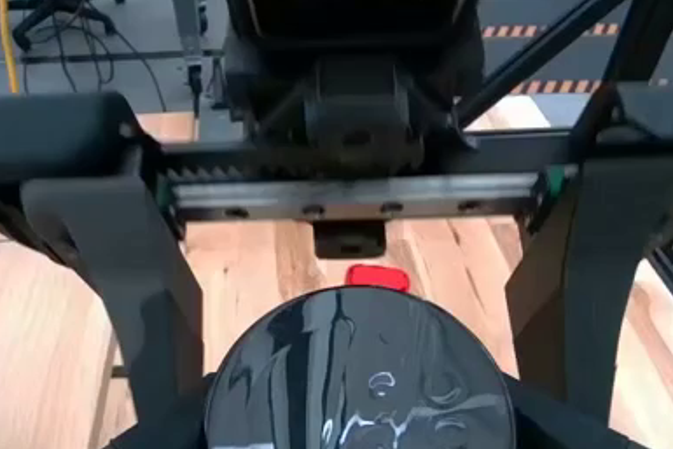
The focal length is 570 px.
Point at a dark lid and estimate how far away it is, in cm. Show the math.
Location: (362, 434)
Edge pixels: (207, 440), (513, 440)
Apparent size = 513 - 207 = 306 px
True size ≈ 4.3 cm
Depth = focal length · true size / apparent size = 570 · 4.3 / 306 = 8.0 cm
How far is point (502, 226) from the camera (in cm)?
58.7
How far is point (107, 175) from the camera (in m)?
0.125
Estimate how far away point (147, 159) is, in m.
0.133
